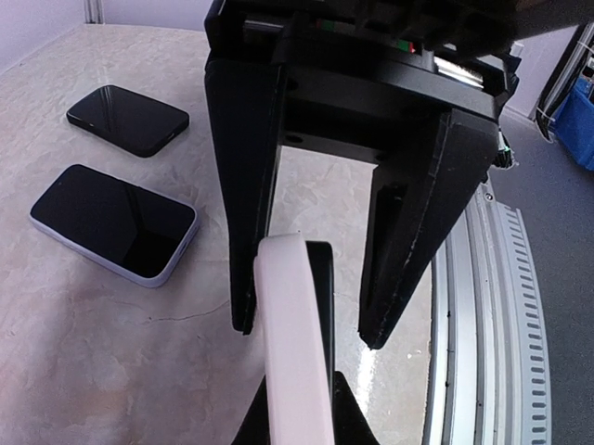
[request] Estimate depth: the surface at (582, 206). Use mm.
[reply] I'd estimate 384 mm.
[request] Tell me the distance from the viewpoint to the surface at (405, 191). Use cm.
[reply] Somewhere near 10.0 cm.
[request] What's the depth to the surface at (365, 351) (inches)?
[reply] It's about 8.4 in away.
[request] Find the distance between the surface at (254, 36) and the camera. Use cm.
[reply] Maybe 8.7 cm.
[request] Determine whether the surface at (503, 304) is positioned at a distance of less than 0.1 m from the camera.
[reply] Nope
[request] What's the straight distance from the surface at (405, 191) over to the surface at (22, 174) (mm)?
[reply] They're about 354 mm apart.
